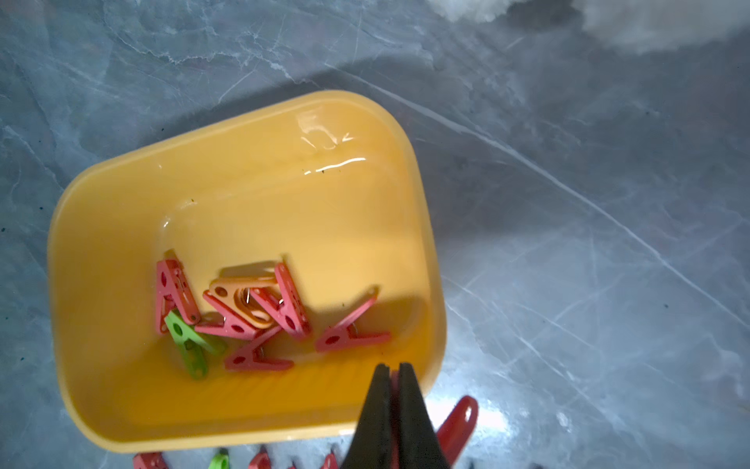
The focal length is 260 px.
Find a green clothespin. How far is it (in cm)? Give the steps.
Position in the image: (181, 331)
Endpoints: (165, 318), (218, 355)
Apparent span = √((218 − 165)² + (355 − 318)²) = 65 px
Physical span ≈ 5.2 cm
Depth = focal length × physical span ÷ apparent span = 260 × 5.2 ÷ 65 = 20.8 cm
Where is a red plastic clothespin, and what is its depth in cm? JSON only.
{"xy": [246, 358], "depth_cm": 20.1}
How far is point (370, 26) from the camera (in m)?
0.207
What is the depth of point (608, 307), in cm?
17.1
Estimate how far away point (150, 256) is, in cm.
21.6
